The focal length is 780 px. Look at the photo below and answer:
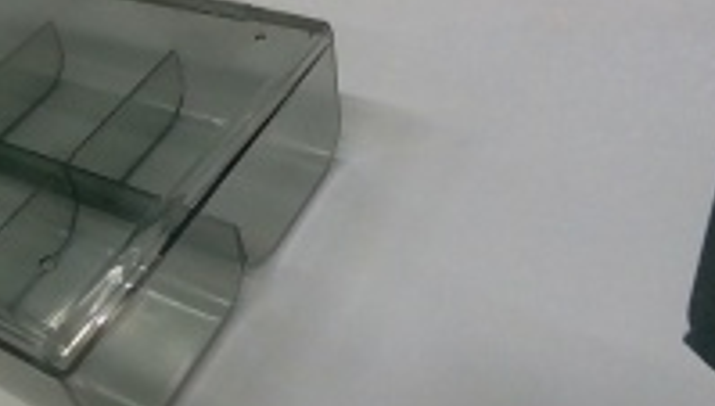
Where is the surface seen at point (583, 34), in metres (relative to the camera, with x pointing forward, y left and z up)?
(0.286, -0.078, 0.060)

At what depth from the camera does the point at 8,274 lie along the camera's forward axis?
21.4 centimetres

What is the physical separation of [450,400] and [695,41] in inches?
6.27

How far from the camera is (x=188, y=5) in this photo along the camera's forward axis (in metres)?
0.238

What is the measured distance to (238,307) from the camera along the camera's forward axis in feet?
0.708

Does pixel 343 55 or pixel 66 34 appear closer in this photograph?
pixel 66 34

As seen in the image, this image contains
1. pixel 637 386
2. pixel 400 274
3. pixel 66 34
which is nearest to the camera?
pixel 637 386

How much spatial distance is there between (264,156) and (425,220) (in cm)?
5.5

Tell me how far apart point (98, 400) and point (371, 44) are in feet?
0.564

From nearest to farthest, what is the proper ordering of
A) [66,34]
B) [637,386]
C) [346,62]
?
[637,386], [66,34], [346,62]

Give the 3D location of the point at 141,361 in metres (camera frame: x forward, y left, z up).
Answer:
(0.197, 0.055, -0.040)

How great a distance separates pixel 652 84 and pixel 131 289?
0.597ft

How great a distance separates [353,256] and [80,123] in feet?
0.362

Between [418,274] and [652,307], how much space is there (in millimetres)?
57

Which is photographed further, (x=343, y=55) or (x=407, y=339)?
(x=343, y=55)

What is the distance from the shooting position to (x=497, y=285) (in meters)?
0.216

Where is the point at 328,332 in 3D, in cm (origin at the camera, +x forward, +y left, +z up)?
(20.9, 0.8, -3.4)

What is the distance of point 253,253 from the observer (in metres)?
0.218

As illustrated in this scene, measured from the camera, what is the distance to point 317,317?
212 millimetres

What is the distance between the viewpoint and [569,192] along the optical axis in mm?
236

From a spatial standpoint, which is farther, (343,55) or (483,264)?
(343,55)

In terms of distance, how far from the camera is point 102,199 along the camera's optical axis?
0.727 ft

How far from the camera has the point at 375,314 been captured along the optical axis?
8.35 inches
